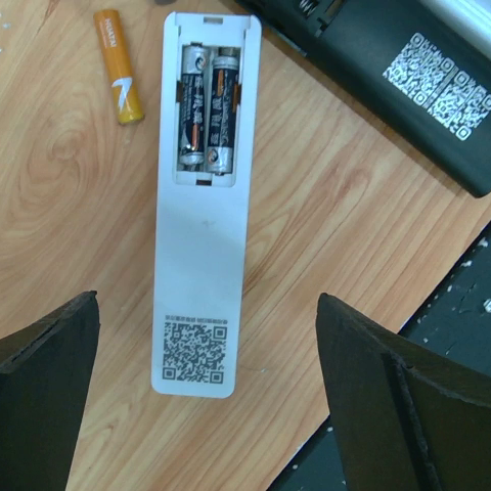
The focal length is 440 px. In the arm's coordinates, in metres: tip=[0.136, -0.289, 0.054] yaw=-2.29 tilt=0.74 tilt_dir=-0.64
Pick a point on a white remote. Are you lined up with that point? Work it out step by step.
White remote: pixel (199, 266)
Going straight down, the gripper lands at: (212, 284)
Offset right in the picture ≈ -0.005 m
Offset up in the picture ≈ 0.007 m
Picture right, in the arm's axes = (cos(yaw), sin(yaw)) = (cos(-2.29), sin(-2.29)) = (-0.659, -0.752)
Picture up, in the arm's axes = (-sin(yaw), cos(yaw)) = (0.752, -0.659)
Move = offset right * picture right + offset up * picture up = -0.005 * (-0.659, -0.752) + 0.007 * (0.752, -0.659) = (0.009, -0.001) m
Target = tip + move = (0.136, -0.289) + (0.009, -0.001) = (0.145, -0.290) m
Length of the move = sqrt(0.009^2 + (-0.001)^2) = 0.009 m
Lined up (within 0.02 m)? 0.009 < 0.02, so yes
